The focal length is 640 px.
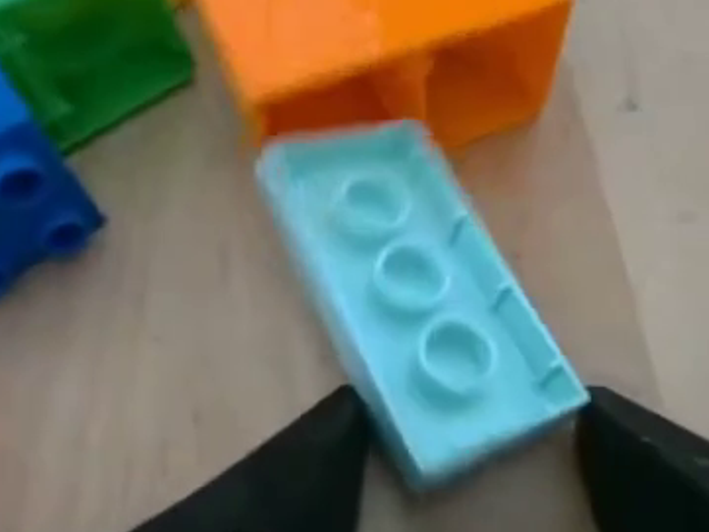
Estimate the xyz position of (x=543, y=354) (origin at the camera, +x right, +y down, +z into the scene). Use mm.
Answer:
(28, 13, 90)

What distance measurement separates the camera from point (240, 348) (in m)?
0.11

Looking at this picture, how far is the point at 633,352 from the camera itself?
101 mm

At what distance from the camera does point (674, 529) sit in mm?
68

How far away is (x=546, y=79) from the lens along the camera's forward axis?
0.379 ft

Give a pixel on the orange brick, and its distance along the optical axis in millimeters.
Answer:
[378, 30], 100 millimeters

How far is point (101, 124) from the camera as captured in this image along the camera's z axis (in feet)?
0.41

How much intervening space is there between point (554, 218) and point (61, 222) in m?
0.08

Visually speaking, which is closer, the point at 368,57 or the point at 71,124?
the point at 368,57

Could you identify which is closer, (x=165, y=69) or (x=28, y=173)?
(x=28, y=173)

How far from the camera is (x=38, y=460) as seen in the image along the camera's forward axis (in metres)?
0.10

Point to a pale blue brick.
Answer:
[419, 299]

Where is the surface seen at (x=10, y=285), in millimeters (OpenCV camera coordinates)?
(-58, 4, 113)

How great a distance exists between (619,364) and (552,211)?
0.03 meters

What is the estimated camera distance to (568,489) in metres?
0.09

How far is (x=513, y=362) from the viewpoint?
92mm

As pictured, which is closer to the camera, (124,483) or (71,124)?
(124,483)

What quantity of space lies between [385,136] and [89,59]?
5.6 cm

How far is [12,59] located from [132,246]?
1.36 inches
